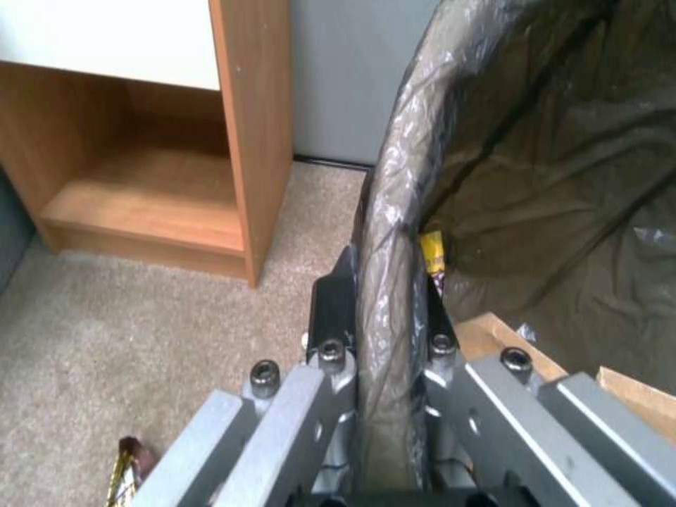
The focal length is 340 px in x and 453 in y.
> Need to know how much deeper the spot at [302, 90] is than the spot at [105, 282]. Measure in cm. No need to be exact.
12
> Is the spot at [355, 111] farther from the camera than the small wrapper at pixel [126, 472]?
Yes
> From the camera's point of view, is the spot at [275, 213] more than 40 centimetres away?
Yes
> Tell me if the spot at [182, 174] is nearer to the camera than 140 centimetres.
Yes
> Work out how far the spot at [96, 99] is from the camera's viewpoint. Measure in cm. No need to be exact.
71
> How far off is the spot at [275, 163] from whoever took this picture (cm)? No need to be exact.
67
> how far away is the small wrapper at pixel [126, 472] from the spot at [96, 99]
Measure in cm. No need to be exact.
57
